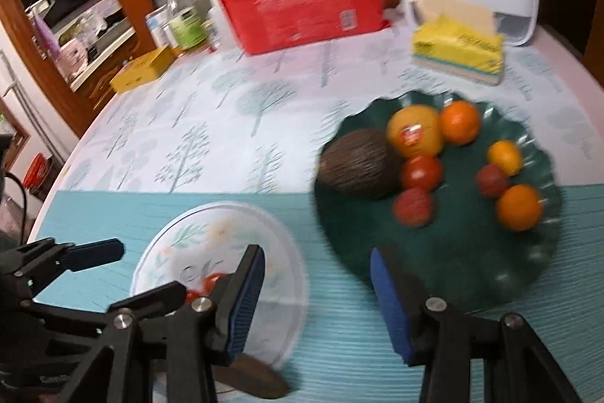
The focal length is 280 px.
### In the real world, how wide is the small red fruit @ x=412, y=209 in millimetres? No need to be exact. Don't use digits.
thirty-three millimetres

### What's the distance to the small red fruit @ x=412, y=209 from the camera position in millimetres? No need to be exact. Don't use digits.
two hundred five millimetres

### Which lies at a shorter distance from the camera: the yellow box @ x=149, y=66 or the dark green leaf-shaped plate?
the dark green leaf-shaped plate

